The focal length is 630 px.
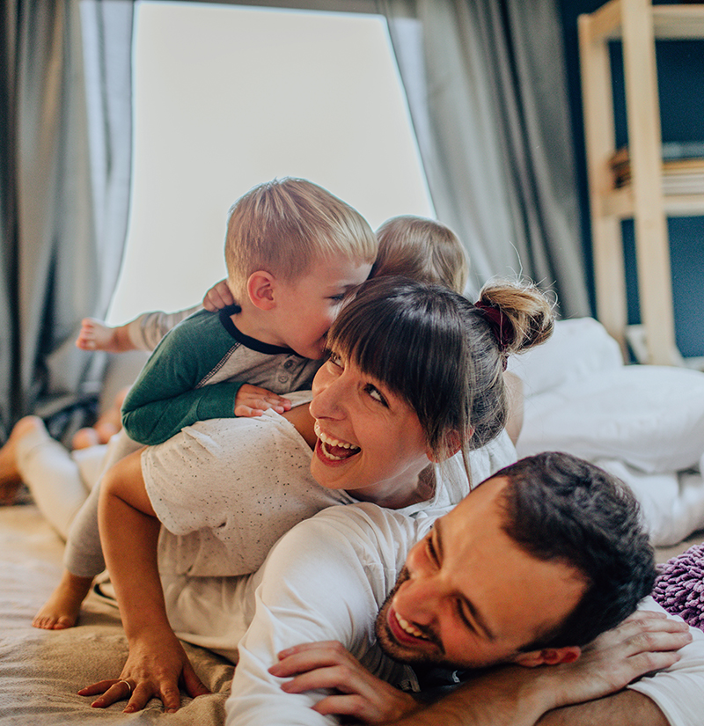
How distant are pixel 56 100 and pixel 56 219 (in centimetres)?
44

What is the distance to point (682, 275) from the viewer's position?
285 centimetres

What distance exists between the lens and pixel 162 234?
2.66 meters

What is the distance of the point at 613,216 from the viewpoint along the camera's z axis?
106 inches

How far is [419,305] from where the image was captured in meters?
0.83

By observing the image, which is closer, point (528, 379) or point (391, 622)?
point (391, 622)

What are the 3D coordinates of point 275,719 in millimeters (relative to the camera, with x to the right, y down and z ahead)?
(-76, 355, 629)

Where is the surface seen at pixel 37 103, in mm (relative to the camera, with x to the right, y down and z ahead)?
(-1177, -971, 2365)

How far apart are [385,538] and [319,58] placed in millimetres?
2477

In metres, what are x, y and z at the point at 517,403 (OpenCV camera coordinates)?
(0.31, 0.08, 1.18)

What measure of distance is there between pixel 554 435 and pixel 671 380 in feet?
1.56

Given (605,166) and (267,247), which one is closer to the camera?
(267,247)

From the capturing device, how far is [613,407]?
1.76 meters

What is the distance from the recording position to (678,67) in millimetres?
2791

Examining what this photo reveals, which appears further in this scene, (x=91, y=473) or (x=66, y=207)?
(x=66, y=207)

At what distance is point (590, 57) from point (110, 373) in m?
2.41

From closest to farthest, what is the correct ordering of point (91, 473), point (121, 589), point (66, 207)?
point (121, 589), point (91, 473), point (66, 207)

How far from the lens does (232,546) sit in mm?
995

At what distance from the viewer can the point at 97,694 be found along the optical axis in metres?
0.88

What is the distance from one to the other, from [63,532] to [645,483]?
146 centimetres

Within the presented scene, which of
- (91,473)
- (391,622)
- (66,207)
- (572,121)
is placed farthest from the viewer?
(572,121)

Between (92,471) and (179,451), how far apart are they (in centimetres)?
93

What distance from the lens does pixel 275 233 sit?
1015 millimetres
